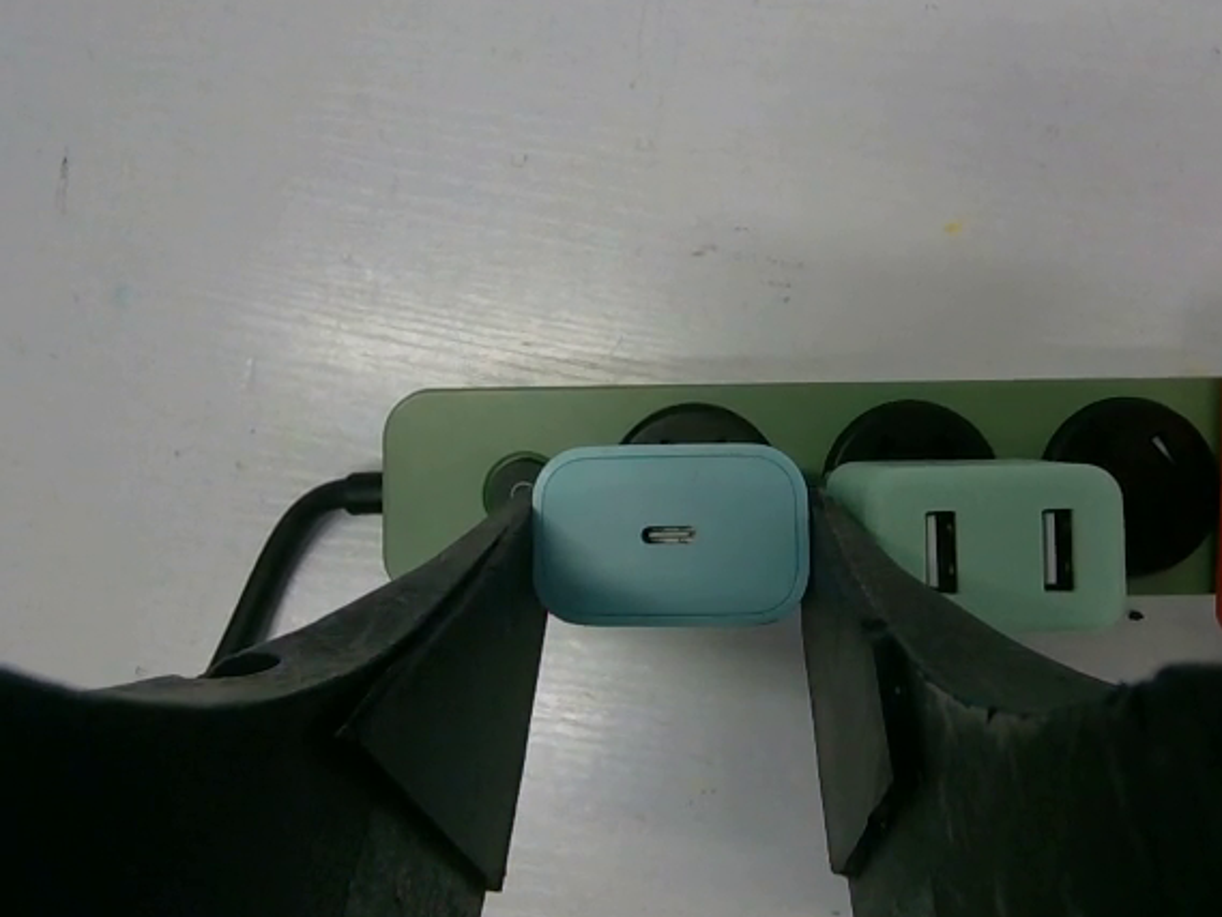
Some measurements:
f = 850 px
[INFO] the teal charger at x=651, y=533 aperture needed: 1.0 inches
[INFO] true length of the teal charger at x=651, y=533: 1.6 inches
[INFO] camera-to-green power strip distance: 6.8 inches
